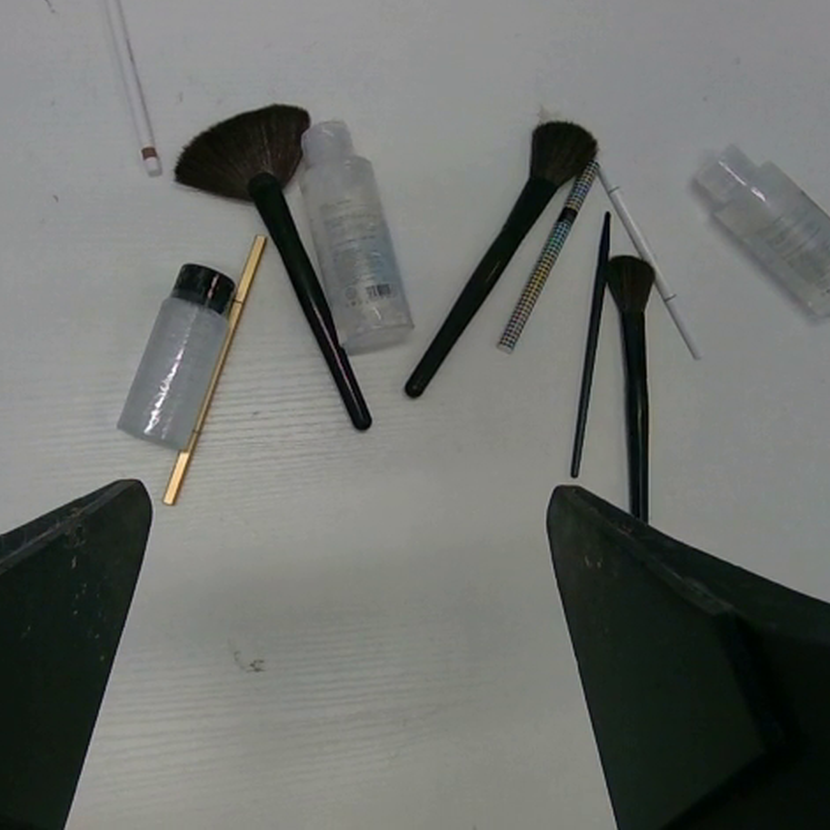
Shifting my gaze from the thin black liner to the thin white stick at (131, 81) in this shot, do my eyes move right or left?
A. right
B. left
B. left

If the thin black liner were pushed directly toward the centre of the photo, which way would it move in the image, right or left?
A. left
B. right
A. left

